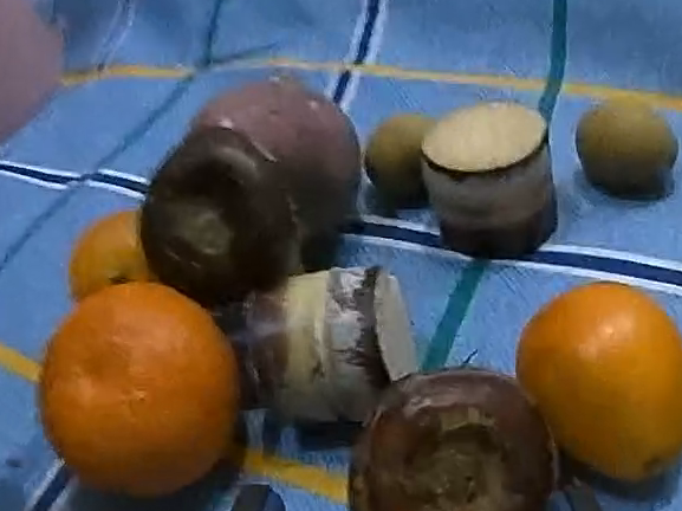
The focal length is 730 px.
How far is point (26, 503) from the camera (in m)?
0.159
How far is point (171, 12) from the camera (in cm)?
32.1
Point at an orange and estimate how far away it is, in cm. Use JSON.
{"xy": [602, 359], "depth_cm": 13.0}
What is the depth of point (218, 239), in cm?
15.4
